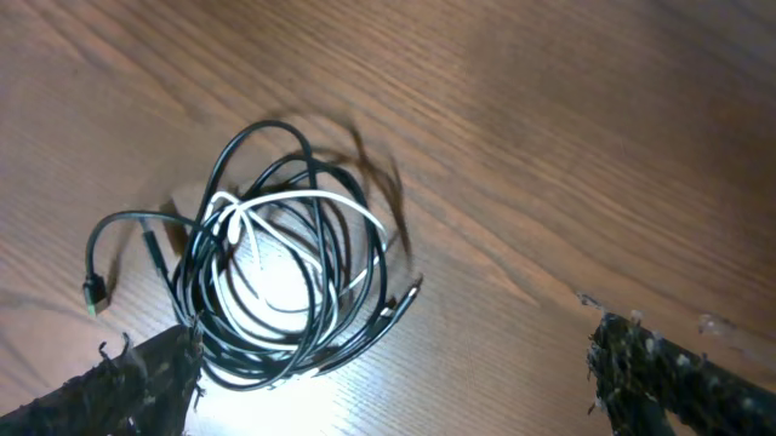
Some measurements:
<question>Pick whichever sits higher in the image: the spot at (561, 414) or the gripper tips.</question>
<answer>the gripper tips</answer>
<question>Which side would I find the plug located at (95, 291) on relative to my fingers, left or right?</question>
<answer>left</answer>
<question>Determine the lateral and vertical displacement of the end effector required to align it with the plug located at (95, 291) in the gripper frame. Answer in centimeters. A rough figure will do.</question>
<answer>left: 22 cm and down: 10 cm</answer>
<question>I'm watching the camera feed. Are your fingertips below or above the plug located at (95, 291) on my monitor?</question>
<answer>below</answer>
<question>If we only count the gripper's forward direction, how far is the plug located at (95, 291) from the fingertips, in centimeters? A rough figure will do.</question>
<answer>approximately 17 cm</answer>
